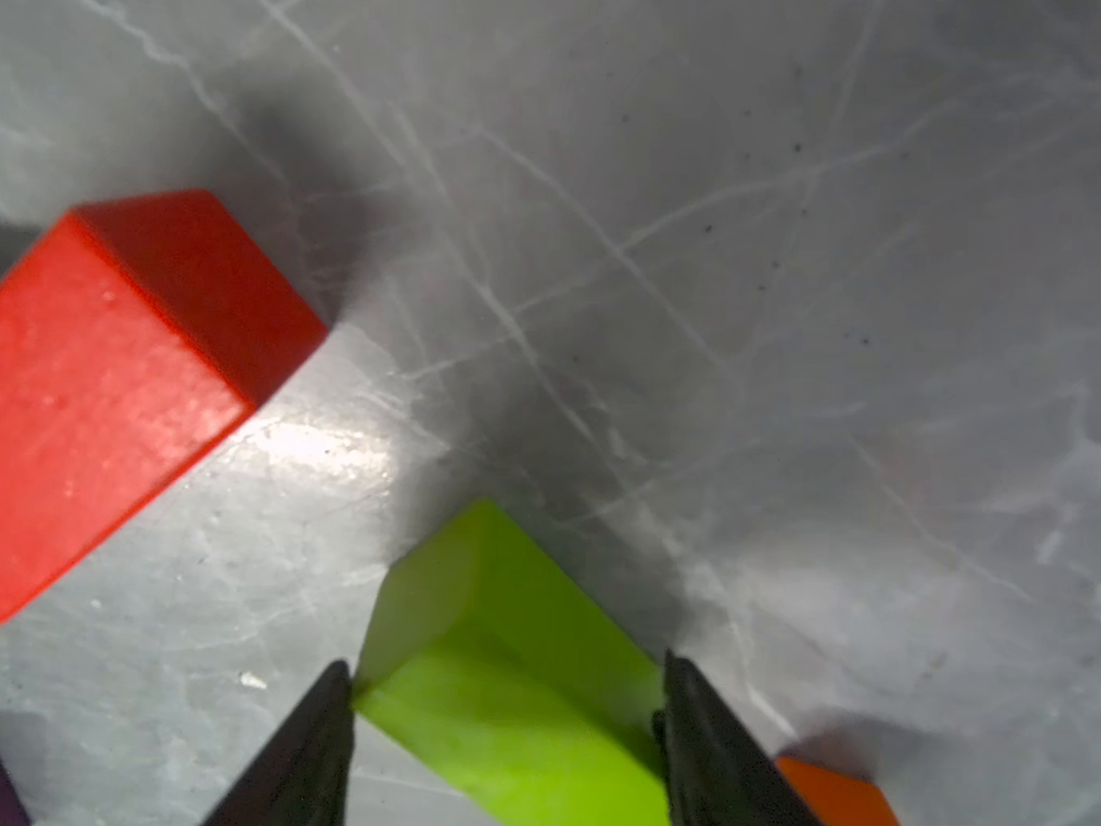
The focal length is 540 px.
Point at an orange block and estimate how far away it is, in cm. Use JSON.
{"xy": [846, 801], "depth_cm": 13.0}
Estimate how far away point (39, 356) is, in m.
0.07
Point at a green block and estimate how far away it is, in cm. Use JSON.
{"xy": [505, 681], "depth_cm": 8.4}
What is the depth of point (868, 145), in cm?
8.4
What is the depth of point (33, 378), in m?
0.07
